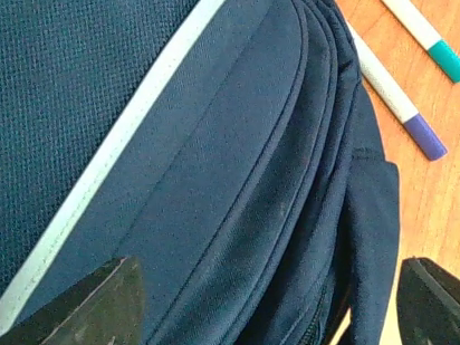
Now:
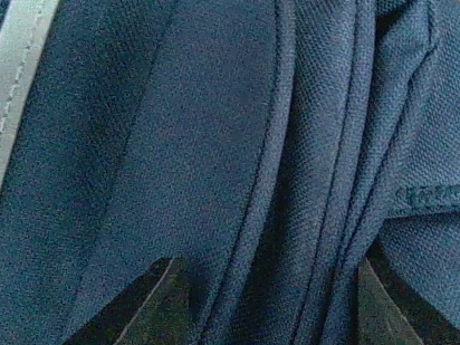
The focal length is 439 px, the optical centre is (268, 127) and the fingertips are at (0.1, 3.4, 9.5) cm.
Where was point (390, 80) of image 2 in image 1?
[345, 91]
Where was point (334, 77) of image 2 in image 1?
[322, 80]
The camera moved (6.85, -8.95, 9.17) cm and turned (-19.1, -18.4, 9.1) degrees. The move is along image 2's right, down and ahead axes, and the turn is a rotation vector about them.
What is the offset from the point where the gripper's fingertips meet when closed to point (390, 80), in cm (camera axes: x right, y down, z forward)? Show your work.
Same point in image 1: (345, 91)
Lens distortion: small
Without the rotation = (345, 91) rotated by (19.1, 18.4, -9.1) degrees = (500, -110)
Parallax in y = -110 - 80 = -190 px
Pixels from centre = -110 - 127 = -237 px
Depth = (focal length · move down - pixels from centre · move ahead) / parallax = (439 · (-8.95) - (-237) · 9.17) / (-190) = (-3929.05 - (-2173.29)) / (-190) = -1755.76 / (-190) = 9.2 cm
Right of the camera = (x - centre x) · depth / focal length = (390 - 268) · 9.2 / 439 = 2.6 cm
Down from the camera = (y - centre y) · depth / focal length = (80 - 127) · 9.2 / 439 = -1.0 cm
Offset = (right, down, depth) - fingertips = (2.6, -1.0, 9.2) - (0.1, 3.4, 9.5) = (2.5, -4.4, -0.3) cm
Would closing now pinch that exact spot? no
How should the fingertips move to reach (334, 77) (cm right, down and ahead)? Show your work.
Same point in image 1: (322, 80)
Lens distortion: small
Without the rotation = (322, 80) rotated by (19.1, 18.4, -9.1) degrees = (469, -117)
Parallax in y = -117 - 77 = -194 px
Pixels from centre = -117 - 127 = -244 px
Depth = (focal length · move down - pixels from centre · move ahead) / parallax = (439 · (-8.95) - (-244) · 9.17) / (-194) = (-3929.05 - (-2237.48)) / (-194) = -1691.57 / (-194) = 8.7 cm
Right of the camera = (x - centre x) · depth / focal length = (334 - 268) · 8.7 / 439 = 1.3 cm
Down from the camera = (y - centre y) · depth / focal length = (77 - 127) · 8.7 / 439 = -1.0 cm
Offset = (right, down, depth) - fingertips = (1.3, -1.0, 8.7) - (0.1, 3.4, 9.5) = (1.2, -4.4, -0.8) cm
Would closing now pinch that exact spot? no
